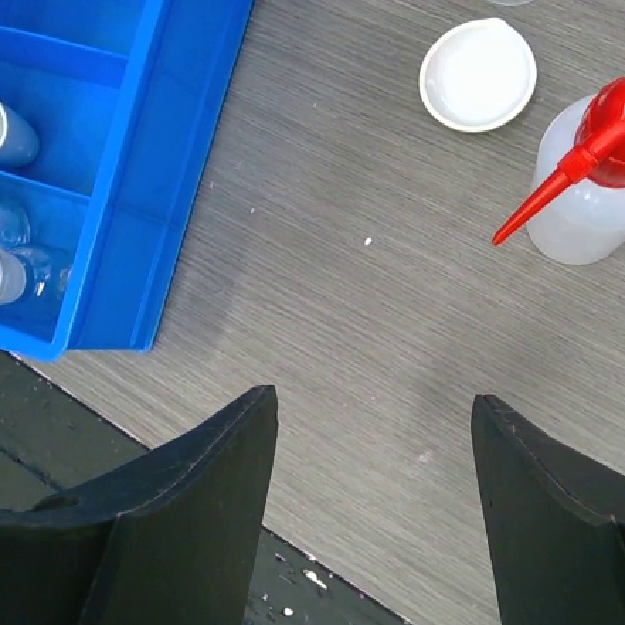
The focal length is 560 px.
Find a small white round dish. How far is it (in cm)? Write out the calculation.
Location: (479, 71)
Opposite edges: (436, 119), (519, 35)
Size in pixels = √((519 − 436)² + (119 − 35)²) = 118 px
True size ≈ 6.5 cm
Distance from the camera = focal length × true size ÷ size in pixels = 560 × 6.5 ÷ 118 = 30.8 cm
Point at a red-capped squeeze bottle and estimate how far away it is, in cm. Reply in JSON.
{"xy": [611, 155], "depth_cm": 19.0}
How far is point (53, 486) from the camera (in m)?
0.373
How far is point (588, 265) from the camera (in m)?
0.320
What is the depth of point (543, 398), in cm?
32.3
